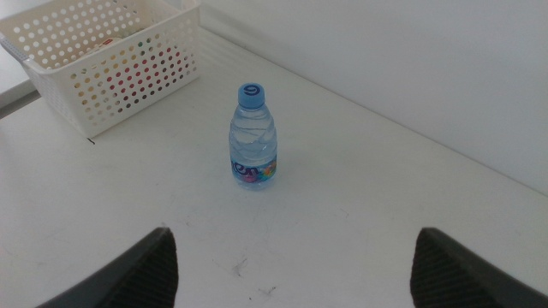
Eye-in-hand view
Prompt: Along the approach axis, how far is the blue-capped bottle ahead of the jaws? Use cm.
Response: about 36.1 centimeters

Prompt: Whether the blue-capped bottle is to the gripper's right. True or false?
Response: false

